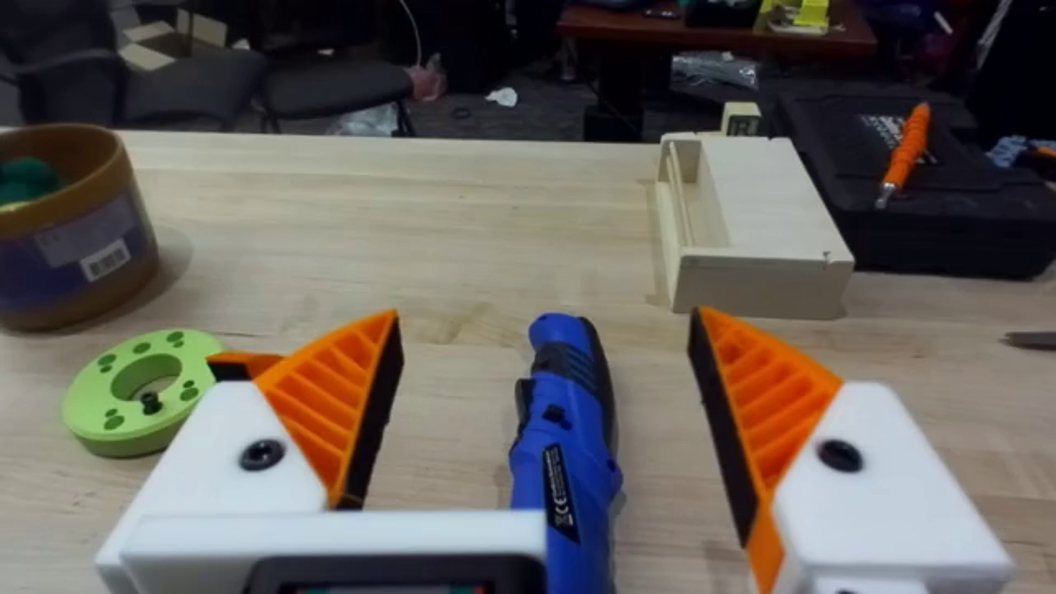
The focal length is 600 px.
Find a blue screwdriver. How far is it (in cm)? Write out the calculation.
Position in the image: (566, 438)
Edge pixels: (509, 453), (616, 453)
Apparent span = 616 - 509 = 107 px
Physical span ~ 5.4 cm
Distance = focal length * physical span / apparent span = 600 * 5.4 / 107 = 30.3 cm
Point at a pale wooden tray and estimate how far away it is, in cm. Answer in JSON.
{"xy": [744, 223], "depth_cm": 42.6}
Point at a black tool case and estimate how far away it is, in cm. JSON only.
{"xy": [924, 165], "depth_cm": 46.0}
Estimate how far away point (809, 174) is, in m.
0.497
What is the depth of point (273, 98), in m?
1.927
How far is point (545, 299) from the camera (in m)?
0.443
